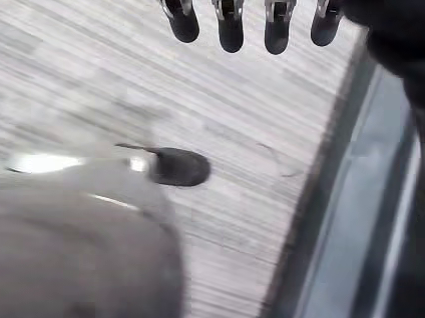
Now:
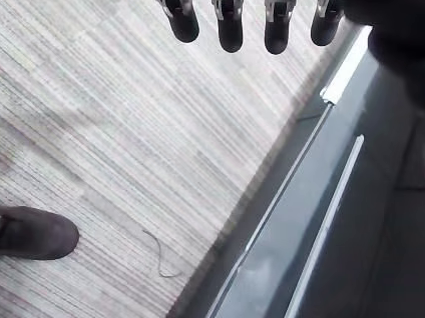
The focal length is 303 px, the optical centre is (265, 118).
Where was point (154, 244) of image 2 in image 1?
[269, 152]
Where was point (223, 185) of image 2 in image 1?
[315, 94]
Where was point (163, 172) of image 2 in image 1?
[259, 93]
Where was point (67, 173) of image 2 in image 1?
[186, 110]
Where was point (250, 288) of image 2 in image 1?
[364, 171]
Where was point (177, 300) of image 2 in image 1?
[301, 192]
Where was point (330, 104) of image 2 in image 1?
out of view
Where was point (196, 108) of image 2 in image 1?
hidden
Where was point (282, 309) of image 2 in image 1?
[398, 184]
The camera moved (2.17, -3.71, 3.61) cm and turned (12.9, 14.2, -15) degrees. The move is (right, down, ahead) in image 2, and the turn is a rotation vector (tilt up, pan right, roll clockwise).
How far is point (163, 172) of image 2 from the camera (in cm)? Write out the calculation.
Same point in image 1: (259, 93)
Lens distortion: small
Corrected for the turn = (259, 93) rotated by (-12.9, -14.2, 15) degrees = (180, 151)
Disparity in y = 151 - 172 = -21 px
Pixels from centre = 151 - 118 = 33 px
Depth = (focal length * move down - pixels from centre * move ahead) / disparity = (303 * (-3.71) - 33 * 3.61) / (-21) = (-1124.13 - 119.13) / (-21) = -1243.26 / (-21) = 59.2 cm
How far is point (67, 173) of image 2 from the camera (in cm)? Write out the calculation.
Same point in image 1: (186, 110)
Lens distortion: small
Corrected for the turn = (186, 110) rotated by (-12.9, -14.2, 15) degrees = (93, 148)
Disparity in x = 93 - 67 = 26 px
Pixels from centre = 93 - 265 = -172 px
Depth = (focal length * move right - pixels from centre * move ahead) / disparity = (303 * 2.17 - (-172) * 3.61) / 26 = (657.51 - (-620.92)) / 26 = 1278.43 / 26 = 49.2 cm
